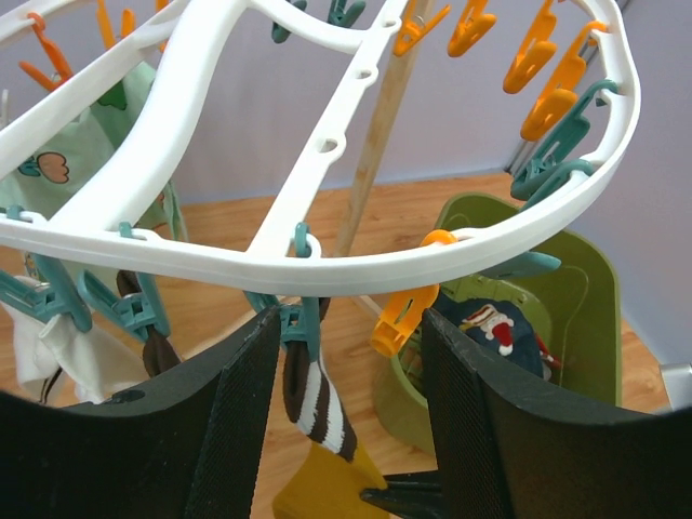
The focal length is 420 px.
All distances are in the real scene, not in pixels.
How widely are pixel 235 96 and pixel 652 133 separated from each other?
736 millimetres

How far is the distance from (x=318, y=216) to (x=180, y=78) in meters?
0.607

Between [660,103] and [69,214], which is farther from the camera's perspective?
[660,103]

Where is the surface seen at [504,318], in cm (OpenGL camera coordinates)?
(20.4, -7.5, -56.8)

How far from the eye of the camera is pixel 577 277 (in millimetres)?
676

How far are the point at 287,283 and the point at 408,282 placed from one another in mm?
38

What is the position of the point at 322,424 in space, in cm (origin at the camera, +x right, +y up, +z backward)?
(-1.3, -7.0, -18.3)

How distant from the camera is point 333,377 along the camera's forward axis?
0.606 meters

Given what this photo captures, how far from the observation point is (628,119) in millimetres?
171

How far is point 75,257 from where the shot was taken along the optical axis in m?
0.145

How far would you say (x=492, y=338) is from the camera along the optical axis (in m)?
0.544

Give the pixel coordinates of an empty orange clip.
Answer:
[402, 319]

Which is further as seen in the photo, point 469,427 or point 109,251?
point 109,251

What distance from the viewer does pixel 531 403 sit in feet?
0.232

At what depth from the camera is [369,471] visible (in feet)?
0.700

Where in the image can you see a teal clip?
[298, 324]

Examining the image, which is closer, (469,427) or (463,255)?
(469,427)

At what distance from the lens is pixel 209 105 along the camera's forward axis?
0.629 meters

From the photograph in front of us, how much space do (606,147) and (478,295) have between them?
1.935 ft
